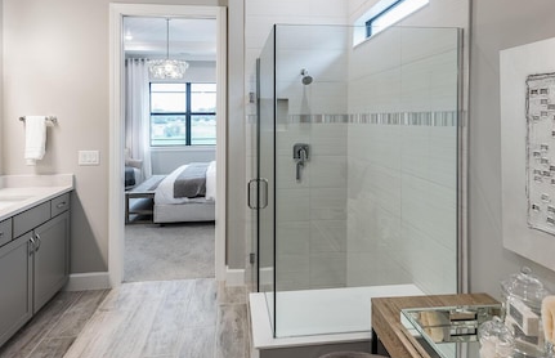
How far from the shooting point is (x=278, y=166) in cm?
213

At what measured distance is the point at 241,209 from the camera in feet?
11.1

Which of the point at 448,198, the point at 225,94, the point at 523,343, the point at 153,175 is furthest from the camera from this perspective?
the point at 153,175

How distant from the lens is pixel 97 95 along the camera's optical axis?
3192 mm

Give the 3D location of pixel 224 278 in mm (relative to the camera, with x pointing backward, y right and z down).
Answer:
(-3459, -477, 884)

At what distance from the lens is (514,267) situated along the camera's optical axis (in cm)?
142

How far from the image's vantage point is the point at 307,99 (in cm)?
219

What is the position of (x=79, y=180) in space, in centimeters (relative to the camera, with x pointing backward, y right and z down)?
(-325, -171, 1)

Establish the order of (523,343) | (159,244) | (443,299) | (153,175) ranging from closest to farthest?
(523,343), (443,299), (159,244), (153,175)

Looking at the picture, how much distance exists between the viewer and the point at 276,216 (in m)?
2.14

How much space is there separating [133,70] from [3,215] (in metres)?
5.56

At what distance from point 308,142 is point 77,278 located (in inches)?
95.7

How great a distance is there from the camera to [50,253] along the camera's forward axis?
9.53ft

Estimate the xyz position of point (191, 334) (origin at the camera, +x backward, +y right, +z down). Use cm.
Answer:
(-264, -59, 105)

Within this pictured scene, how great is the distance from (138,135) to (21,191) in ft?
14.4

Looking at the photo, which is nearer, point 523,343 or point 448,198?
point 523,343

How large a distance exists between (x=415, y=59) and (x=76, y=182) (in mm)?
2838

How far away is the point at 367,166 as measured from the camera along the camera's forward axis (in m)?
2.34

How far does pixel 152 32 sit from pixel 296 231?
4877mm

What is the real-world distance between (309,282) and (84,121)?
2.36 metres

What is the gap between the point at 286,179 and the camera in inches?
85.0

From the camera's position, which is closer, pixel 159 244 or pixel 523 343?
pixel 523 343

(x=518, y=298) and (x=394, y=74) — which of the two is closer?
(x=518, y=298)
